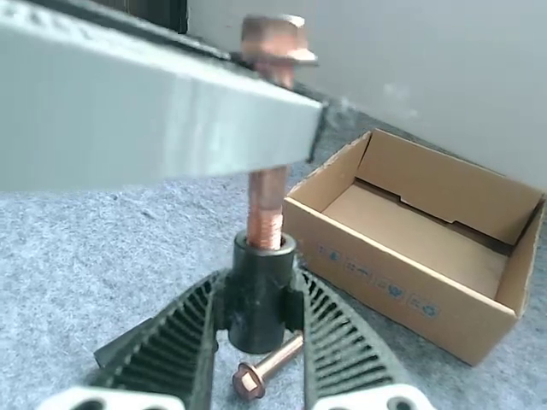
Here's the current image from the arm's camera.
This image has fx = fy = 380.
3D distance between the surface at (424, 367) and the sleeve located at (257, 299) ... 17.1 cm
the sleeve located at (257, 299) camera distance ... 10.6 cm
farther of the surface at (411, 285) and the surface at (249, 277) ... The surface at (411, 285)
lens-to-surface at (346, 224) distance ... 32.7 cm
